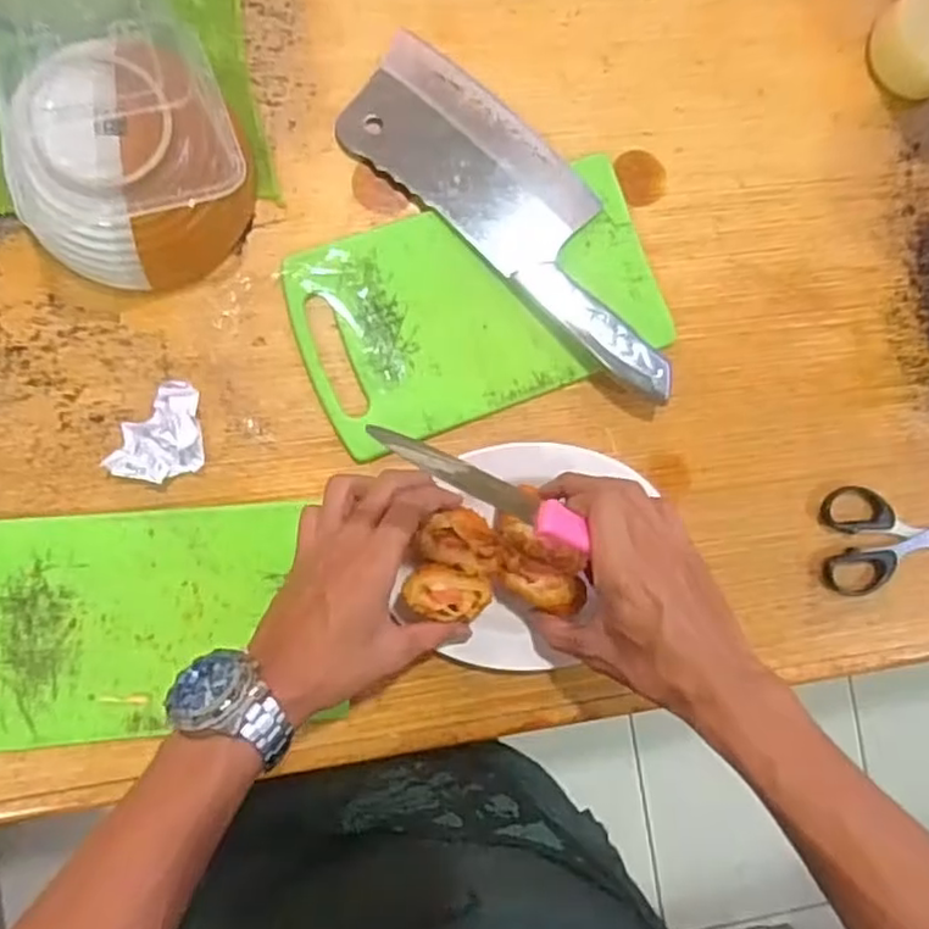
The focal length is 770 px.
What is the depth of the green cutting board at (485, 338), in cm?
50.6
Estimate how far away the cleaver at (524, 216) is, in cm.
50.3
